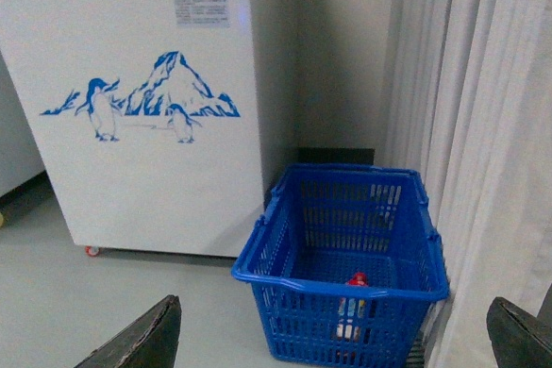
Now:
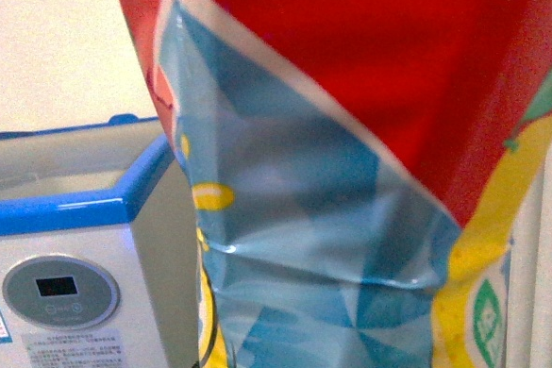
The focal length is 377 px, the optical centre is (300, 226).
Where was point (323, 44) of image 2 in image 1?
out of view
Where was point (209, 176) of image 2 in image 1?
out of view
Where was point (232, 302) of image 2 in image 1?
out of view
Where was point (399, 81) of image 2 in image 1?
out of view
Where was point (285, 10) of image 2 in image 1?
out of view
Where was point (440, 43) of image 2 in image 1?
out of view
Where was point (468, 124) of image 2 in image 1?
out of view
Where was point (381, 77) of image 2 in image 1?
out of view
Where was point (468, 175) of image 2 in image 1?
out of view
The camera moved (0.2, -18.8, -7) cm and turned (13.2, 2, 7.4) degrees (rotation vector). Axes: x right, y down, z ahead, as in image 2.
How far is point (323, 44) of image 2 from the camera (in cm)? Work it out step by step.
Same point in image 1: out of view, so can't triangulate
Depth ≈ 5.3 cm
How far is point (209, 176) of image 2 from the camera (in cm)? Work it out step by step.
Same point in image 1: out of view, so can't triangulate
Depth ≈ 6.0 cm
